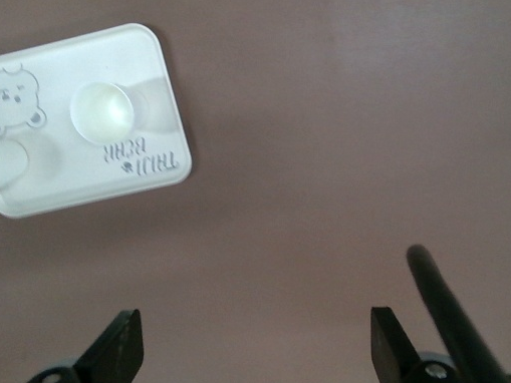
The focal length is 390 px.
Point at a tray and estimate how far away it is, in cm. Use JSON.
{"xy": [79, 61], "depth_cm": 52.9}
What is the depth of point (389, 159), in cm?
54.7
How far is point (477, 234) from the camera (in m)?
0.57
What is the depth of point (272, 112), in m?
0.54
